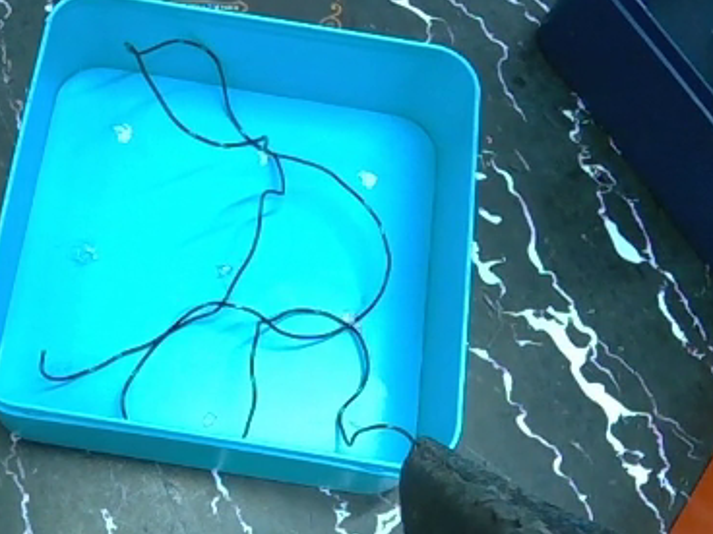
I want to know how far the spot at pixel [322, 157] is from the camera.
40.8 centimetres
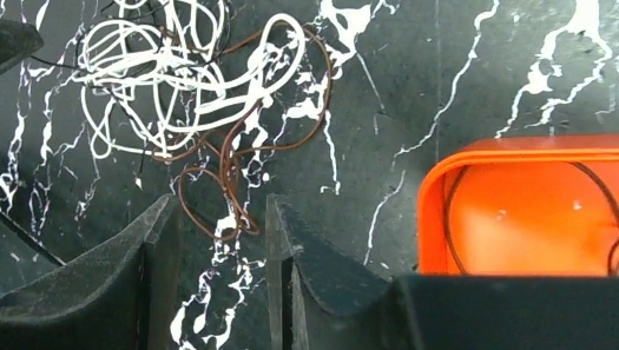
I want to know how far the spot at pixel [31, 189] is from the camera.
38.2 centimetres
